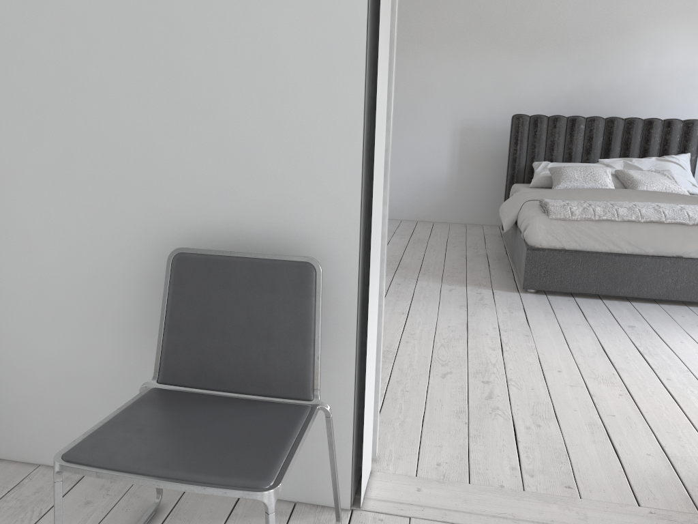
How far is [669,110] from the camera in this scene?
5.90m

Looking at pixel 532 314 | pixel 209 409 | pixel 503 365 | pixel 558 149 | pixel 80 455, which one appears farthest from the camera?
pixel 558 149

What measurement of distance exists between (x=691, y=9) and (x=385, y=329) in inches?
185

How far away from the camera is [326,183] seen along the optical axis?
1595 mm

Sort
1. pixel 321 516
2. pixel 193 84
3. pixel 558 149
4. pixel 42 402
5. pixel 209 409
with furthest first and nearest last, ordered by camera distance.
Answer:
1. pixel 558 149
2. pixel 42 402
3. pixel 321 516
4. pixel 193 84
5. pixel 209 409

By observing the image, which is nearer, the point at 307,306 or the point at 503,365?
the point at 307,306

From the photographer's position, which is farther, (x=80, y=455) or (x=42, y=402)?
(x=42, y=402)

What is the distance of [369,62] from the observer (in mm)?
1545

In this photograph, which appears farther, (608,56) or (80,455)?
(608,56)

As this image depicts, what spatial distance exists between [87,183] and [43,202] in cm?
16

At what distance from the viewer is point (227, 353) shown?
1566 mm

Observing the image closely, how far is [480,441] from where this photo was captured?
2210 millimetres

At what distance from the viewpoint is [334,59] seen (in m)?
1.52

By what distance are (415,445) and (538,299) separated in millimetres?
2066

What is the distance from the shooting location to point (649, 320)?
3.59 meters

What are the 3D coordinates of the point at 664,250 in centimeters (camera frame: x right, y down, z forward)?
(197, -6, 378)

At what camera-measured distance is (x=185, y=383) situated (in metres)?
1.59

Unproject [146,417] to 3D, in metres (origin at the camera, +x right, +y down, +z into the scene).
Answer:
(-0.47, 0.37, 1.41)

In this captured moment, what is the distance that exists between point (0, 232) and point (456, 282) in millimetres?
3044

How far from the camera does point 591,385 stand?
2.70 meters

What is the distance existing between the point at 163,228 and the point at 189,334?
328 mm

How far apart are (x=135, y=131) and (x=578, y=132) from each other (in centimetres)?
488

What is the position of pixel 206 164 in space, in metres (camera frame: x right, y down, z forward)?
(-0.39, -0.26, 1.64)
